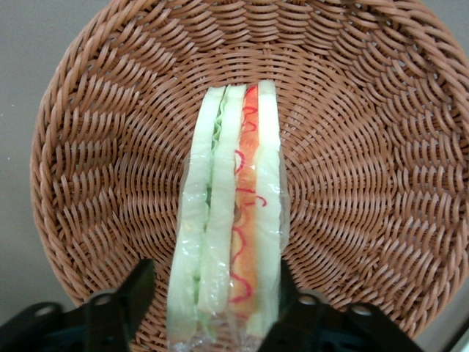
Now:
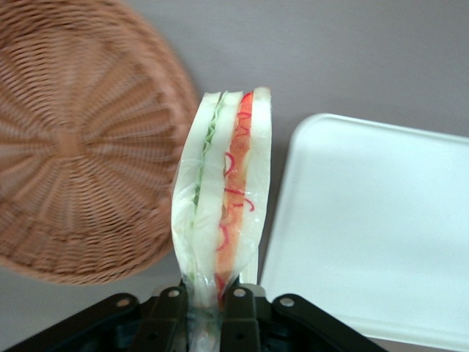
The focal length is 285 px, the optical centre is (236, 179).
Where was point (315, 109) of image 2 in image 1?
out of view
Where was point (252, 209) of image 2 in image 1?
moved
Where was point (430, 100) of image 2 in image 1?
out of view
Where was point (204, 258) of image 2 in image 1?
moved
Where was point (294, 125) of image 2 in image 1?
out of view
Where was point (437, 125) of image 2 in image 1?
out of view
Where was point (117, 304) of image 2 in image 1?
on the gripper
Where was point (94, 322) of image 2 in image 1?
on the gripper
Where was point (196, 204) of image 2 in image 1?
moved
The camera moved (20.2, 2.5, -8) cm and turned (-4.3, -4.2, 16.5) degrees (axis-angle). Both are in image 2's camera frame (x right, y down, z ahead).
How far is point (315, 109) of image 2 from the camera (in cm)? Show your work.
Same point in image 1: out of view, so can't triangulate
Depth by eye ≈ 29.7 cm
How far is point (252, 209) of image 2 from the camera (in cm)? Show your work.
Same point in image 1: it moved, so can't triangulate
Depth by eye ≈ 14.1 cm
